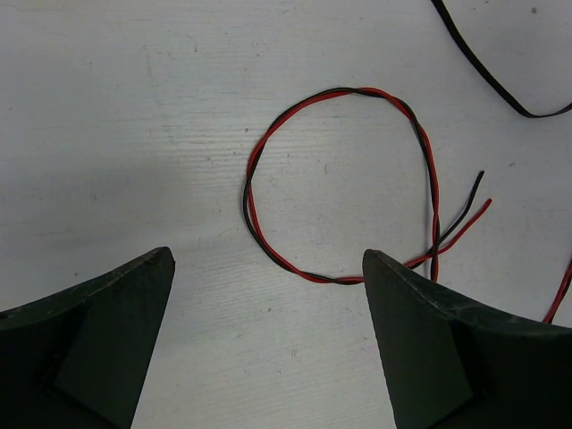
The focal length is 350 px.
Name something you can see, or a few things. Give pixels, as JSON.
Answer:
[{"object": "twisted cable", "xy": [357, 90]}]

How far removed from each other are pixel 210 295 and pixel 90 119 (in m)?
0.144

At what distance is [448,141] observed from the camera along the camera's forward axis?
1.013 ft

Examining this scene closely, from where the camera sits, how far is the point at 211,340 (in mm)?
265

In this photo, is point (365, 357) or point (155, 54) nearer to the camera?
point (155, 54)

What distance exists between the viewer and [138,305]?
117 millimetres

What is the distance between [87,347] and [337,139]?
231 mm

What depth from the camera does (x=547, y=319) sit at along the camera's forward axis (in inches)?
14.66

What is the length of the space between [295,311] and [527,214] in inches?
10.14

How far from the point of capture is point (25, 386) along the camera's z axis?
67 mm

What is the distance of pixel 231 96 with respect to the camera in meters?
0.248

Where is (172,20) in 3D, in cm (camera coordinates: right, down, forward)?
(-7.1, -13.1, 23.1)

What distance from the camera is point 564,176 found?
0.358 m

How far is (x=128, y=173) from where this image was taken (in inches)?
9.21

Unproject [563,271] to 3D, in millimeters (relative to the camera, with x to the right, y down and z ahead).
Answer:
(307, 58, 374)

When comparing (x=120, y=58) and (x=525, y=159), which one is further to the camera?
(x=525, y=159)

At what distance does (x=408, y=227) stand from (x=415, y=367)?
22.9 cm

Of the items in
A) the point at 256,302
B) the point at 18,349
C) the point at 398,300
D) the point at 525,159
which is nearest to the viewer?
the point at 18,349
